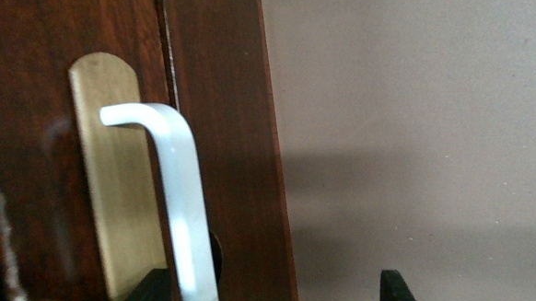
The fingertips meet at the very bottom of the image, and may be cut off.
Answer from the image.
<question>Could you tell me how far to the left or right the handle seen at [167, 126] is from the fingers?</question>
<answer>Left: 1.4 in.</answer>
